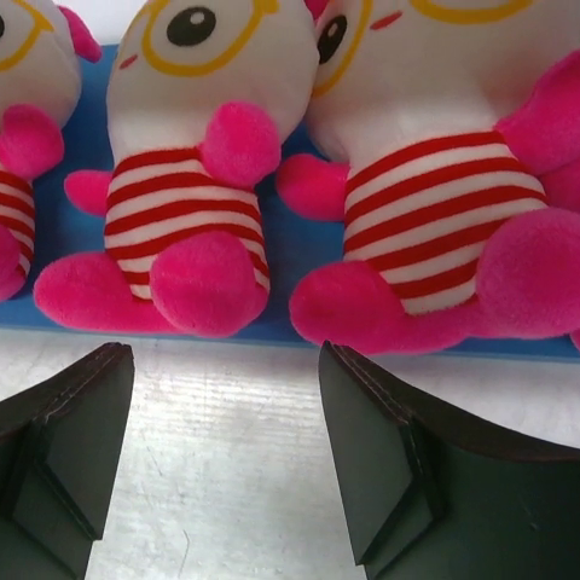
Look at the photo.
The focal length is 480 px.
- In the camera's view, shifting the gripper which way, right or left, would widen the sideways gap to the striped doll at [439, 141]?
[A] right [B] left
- B
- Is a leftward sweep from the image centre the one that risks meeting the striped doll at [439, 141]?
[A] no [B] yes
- A
